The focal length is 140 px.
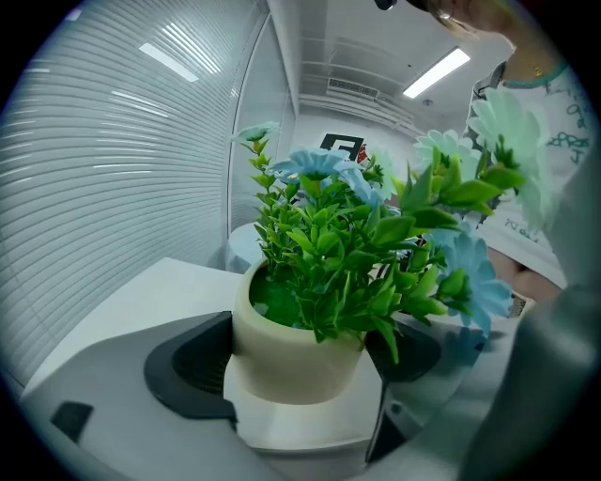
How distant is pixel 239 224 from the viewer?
40.87 inches

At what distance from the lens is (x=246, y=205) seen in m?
1.10

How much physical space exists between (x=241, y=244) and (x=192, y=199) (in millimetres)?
305

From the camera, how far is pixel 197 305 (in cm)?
23.6

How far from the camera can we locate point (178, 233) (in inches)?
18.86

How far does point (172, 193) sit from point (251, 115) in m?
0.81

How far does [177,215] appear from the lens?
459 mm

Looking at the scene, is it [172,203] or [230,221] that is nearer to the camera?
[172,203]

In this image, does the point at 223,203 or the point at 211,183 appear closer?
the point at 211,183

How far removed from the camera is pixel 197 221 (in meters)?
0.59

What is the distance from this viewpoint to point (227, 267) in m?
0.60

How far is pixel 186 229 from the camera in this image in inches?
20.46

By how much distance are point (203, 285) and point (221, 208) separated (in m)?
0.61

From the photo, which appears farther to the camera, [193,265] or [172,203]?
[172,203]

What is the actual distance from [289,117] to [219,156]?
198.6 centimetres

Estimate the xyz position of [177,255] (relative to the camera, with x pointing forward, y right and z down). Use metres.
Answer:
(0.481, -0.517, 0.056)

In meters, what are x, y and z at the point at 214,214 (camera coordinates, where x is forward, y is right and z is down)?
(0.711, -0.478, -0.150)
